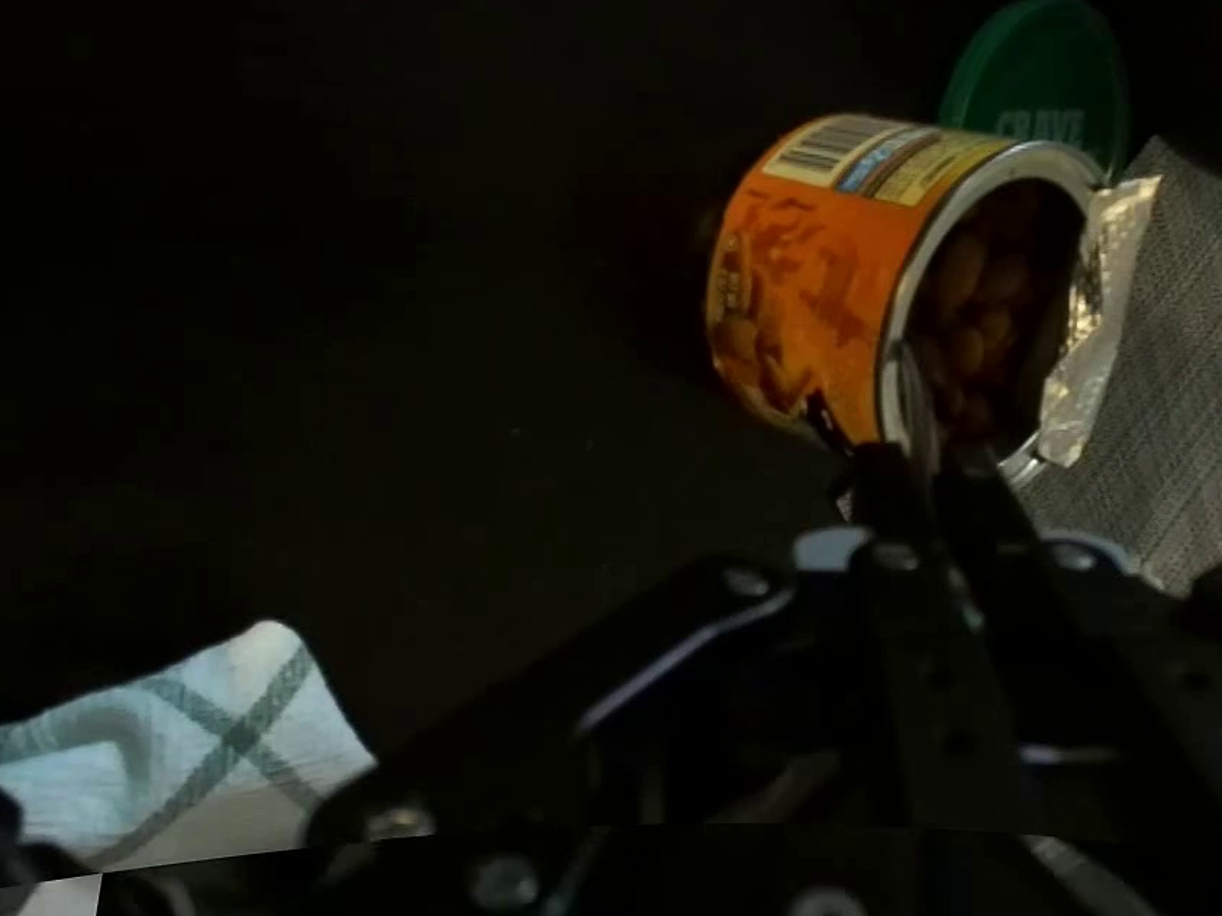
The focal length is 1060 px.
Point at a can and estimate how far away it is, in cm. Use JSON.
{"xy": [863, 193], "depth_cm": 21.1}
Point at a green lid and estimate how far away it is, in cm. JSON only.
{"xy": [1037, 84], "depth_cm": 30.7}
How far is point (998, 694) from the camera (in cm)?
9.5
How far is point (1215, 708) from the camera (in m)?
0.093
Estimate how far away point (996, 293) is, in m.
0.216
